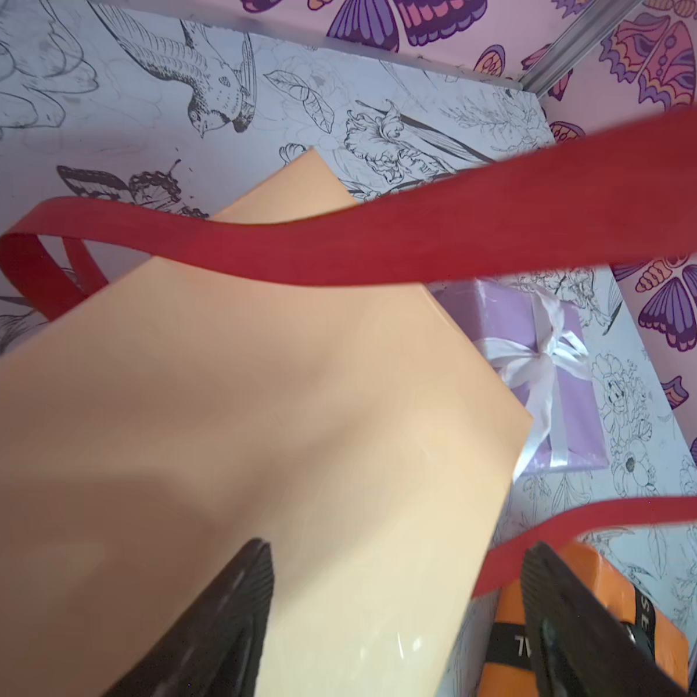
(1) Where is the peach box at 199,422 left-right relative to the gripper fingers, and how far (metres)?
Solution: 0.059 m to the left
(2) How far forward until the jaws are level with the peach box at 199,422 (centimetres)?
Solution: around 3.1 cm
